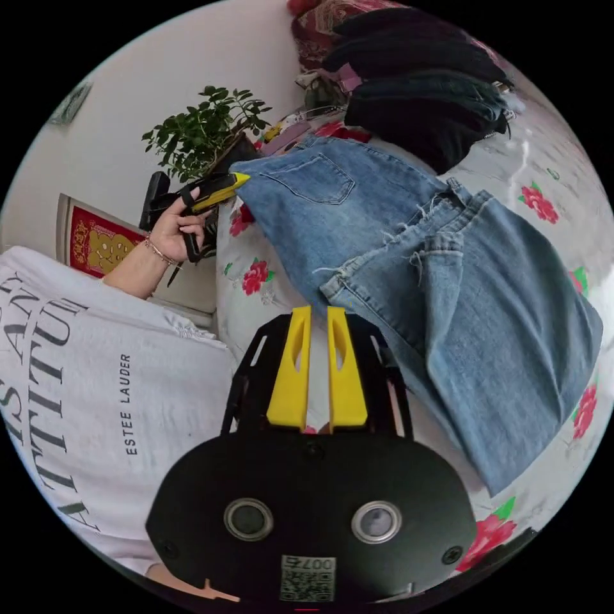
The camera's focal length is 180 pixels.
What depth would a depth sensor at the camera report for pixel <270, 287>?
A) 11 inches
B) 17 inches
A)
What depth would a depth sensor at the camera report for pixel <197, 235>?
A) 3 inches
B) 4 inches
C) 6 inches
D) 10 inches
D)
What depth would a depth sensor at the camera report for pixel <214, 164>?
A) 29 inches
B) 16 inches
B)
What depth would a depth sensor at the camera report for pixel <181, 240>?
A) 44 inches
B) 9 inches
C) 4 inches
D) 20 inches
B)
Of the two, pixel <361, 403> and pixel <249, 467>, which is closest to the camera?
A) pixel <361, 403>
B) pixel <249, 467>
B)
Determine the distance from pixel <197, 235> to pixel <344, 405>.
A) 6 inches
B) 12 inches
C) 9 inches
B)
